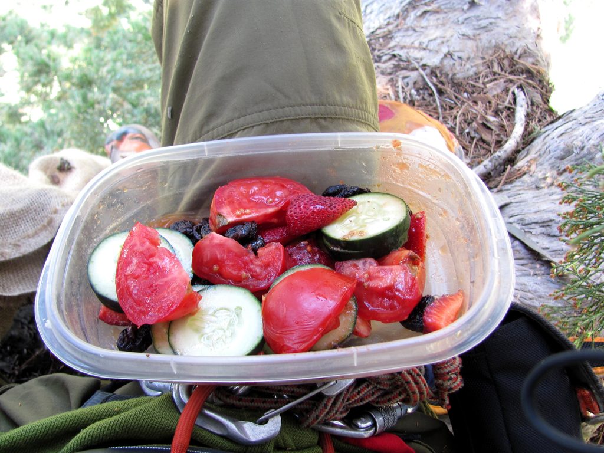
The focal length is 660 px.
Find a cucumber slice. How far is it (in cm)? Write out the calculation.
Pixel: (220, 324)
Opposite edges: (169, 341), (261, 309)
Apparent span = √((261 − 169)² + (341 − 309)²) = 97 px
Actual span ≈ 4.9 cm
Depth = focal length × actual span ÷ apparent span = 660 × 4.9 ÷ 97 = 33.3 cm
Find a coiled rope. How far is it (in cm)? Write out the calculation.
Pixel: (353, 393)
Opposite edges: (216, 397), (462, 382)
Apparent span = √((462 − 216)² + (397 − 382)²) = 246 px
Actual span ≈ 12.3 cm
Depth = focal length × actual span ÷ apparent span = 660 × 12.3 ÷ 246 = 33.0 cm
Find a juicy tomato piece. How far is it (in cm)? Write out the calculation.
Pixel: (151, 280)
Opposite edges: (131, 230), (170, 320)
Apparent span = √((170 − 131)² + (320 − 230)²) = 98 px
Actual span ≈ 4.9 cm
Depth = focal length × actual span ÷ apparent span = 660 × 4.9 ÷ 98 = 33.0 cm
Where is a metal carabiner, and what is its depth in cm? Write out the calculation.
Pixel: (227, 422)
Opposite edges: (173, 397), (272, 438)
Apparent span = √((272 − 173)² + (438 − 397)²) = 107 px
Actual span ≈ 5.1 cm
Depth = focal length × actual span ÷ apparent span = 660 × 5.1 ÷ 107 = 31.5 cm
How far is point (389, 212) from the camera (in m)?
0.37
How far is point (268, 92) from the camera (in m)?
0.38
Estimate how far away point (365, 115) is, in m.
0.41
